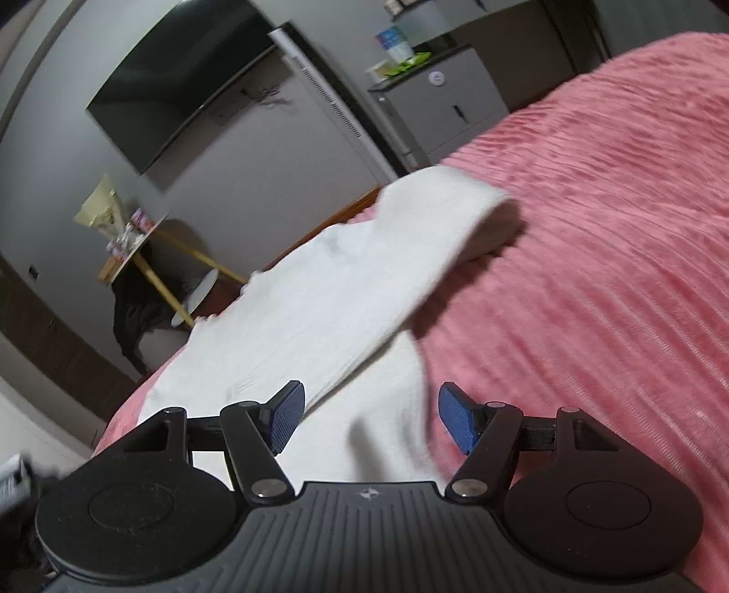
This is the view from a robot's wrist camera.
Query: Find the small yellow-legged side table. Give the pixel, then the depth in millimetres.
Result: 157,283, 1372 millimeters
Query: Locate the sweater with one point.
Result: 291,337
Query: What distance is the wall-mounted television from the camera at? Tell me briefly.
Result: Roughly 1136 millimeters from the viewpoint.
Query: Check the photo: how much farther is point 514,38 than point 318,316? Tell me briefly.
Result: Point 514,38 is farther by 903 millimeters.
